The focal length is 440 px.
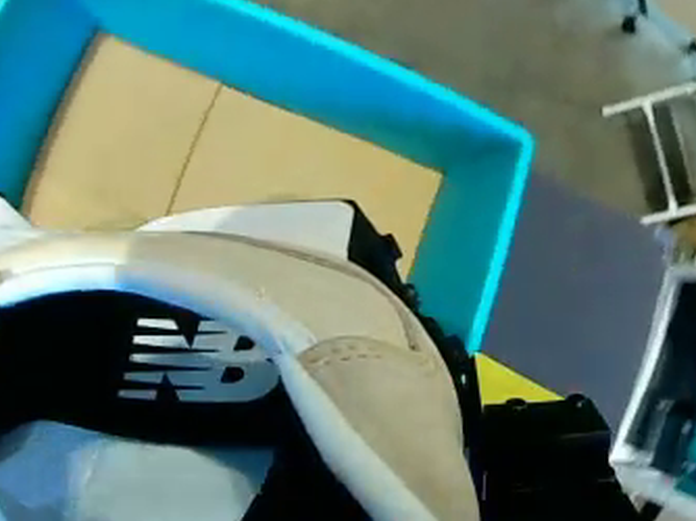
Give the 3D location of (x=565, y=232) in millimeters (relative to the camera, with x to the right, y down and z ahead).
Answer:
(223, -25, 413)

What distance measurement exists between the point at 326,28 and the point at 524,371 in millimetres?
1081

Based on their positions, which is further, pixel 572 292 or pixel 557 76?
pixel 557 76

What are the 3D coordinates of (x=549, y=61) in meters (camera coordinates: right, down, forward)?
(0.668, -0.673, 1.263)

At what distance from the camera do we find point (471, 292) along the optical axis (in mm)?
258

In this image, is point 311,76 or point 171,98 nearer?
point 311,76

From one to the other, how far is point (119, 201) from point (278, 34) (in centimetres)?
20.2

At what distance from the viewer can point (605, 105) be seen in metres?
1.31

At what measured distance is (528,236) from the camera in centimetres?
40.5

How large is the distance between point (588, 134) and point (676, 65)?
717 millimetres

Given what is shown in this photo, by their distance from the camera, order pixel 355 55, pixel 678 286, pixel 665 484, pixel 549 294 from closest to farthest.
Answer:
1. pixel 355 55
2. pixel 549 294
3. pixel 665 484
4. pixel 678 286

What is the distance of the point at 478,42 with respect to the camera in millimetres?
1213

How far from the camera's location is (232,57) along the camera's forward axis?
0.28m

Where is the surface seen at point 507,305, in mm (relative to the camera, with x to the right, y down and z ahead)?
(152, 46, 404)

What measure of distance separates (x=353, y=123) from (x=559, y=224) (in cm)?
23.8

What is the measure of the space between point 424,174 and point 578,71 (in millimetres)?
1311

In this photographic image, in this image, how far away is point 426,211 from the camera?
0.38 m

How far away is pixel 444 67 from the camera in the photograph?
3.925 ft

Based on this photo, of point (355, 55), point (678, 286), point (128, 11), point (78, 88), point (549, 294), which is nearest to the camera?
point (355, 55)

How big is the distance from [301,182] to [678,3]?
6.180 ft

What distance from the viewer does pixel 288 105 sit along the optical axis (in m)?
0.34

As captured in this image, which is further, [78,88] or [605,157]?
[605,157]

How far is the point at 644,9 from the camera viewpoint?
1.25 metres
